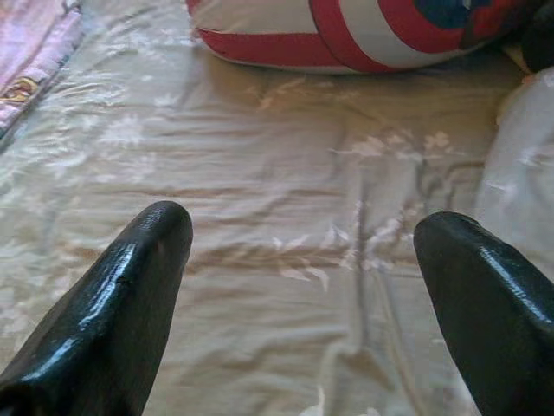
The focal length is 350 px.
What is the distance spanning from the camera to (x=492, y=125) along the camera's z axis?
592mm

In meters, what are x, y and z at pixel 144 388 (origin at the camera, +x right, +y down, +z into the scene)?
(-0.028, 0.038, 0.072)

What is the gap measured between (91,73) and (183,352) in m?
0.62

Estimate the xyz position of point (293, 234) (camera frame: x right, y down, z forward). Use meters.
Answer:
(0.020, 0.037, 0.470)

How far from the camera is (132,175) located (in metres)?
0.55

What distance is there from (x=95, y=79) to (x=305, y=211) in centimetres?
53.2

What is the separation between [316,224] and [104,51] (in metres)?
0.64

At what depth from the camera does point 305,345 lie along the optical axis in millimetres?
380

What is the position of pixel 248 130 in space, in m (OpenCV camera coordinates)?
(-0.054, -0.132, 0.608)

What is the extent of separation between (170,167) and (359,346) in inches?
14.91

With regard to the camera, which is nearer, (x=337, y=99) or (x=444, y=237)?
(x=444, y=237)

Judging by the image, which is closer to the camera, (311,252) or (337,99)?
(311,252)

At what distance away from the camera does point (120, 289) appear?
6.3 cm

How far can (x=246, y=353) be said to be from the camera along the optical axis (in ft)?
1.23

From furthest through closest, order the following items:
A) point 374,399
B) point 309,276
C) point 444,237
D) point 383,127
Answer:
point 383,127, point 309,276, point 374,399, point 444,237

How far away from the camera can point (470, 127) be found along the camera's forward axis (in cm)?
59.4

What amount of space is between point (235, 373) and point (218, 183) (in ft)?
0.90

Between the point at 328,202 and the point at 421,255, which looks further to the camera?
the point at 328,202

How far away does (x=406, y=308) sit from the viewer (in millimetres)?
405

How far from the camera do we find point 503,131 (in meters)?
0.51

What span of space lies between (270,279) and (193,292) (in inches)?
3.68

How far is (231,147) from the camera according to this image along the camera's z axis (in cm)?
58.1

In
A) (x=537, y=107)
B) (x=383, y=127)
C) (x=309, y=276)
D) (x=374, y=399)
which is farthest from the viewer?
(x=383, y=127)
